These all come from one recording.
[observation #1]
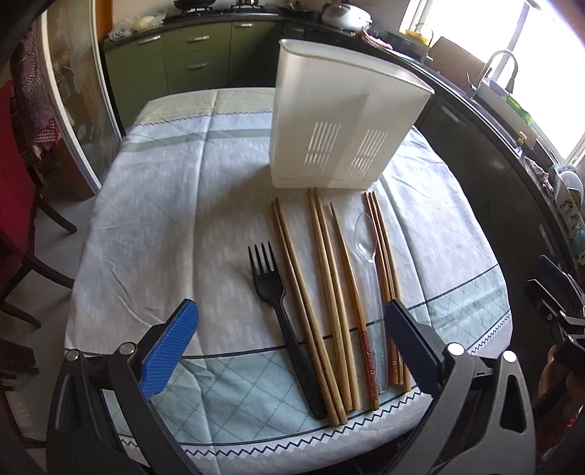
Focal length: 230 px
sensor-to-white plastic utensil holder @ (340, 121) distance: 17.7 cm
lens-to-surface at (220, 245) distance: 21.1 cm
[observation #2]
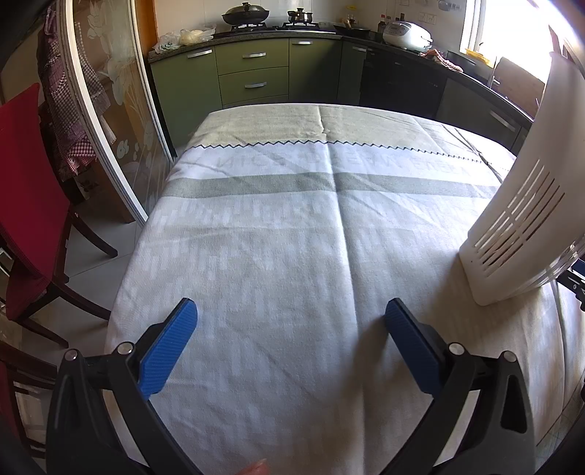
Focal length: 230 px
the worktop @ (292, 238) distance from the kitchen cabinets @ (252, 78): 148.9 cm
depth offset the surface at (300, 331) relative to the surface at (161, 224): -3.9 cm
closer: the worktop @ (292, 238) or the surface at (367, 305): The surface at (367, 305)
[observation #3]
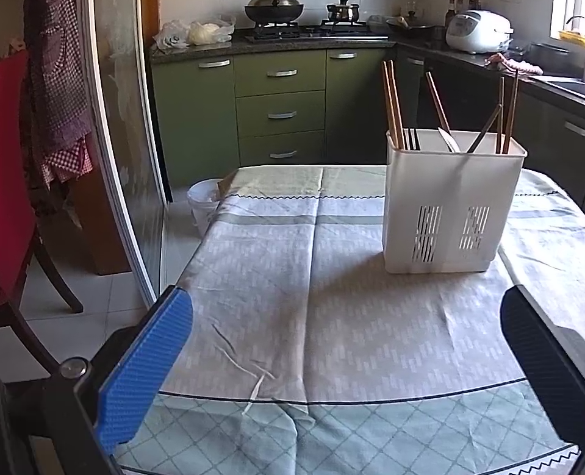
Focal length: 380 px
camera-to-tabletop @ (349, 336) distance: 35.9 cm
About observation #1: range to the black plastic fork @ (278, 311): 18.8 cm
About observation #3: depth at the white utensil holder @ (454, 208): 36.2 cm
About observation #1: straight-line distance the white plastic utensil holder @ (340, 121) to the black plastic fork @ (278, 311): 17.6 cm
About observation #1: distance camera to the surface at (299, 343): 17.9 cm
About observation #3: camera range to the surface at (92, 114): 79.7 cm
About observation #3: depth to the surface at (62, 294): 125.3 cm
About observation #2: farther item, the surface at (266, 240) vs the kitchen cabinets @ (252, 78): The kitchen cabinets @ (252, 78)
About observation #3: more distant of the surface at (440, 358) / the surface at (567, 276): The surface at (567, 276)
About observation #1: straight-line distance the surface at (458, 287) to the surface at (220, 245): 29.6 cm
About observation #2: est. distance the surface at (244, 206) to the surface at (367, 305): 10.4 cm
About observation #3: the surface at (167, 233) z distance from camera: 174.9 cm
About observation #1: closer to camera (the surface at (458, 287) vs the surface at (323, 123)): The surface at (323, 123)
